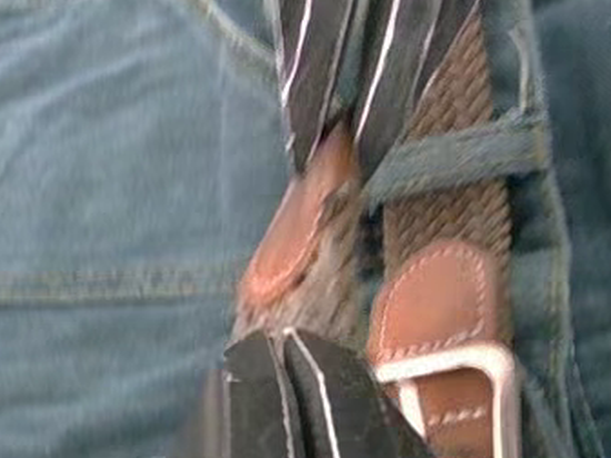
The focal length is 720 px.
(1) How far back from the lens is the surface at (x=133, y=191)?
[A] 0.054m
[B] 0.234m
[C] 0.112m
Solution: B
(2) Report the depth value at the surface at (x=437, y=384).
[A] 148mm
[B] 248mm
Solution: A
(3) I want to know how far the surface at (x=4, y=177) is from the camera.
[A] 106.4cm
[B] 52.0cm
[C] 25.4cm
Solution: C
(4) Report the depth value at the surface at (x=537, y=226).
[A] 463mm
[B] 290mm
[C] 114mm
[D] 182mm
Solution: D
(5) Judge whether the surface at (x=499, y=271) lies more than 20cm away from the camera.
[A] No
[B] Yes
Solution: A
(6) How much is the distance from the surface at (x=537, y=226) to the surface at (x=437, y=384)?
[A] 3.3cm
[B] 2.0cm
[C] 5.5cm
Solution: C
